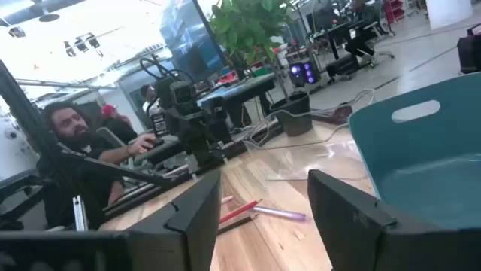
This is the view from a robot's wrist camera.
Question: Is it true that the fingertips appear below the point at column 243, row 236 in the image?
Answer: no

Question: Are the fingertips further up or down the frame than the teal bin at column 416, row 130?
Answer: down

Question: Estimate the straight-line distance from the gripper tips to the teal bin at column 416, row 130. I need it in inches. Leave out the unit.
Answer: 13.8

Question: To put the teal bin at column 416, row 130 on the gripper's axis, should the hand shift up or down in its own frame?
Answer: down

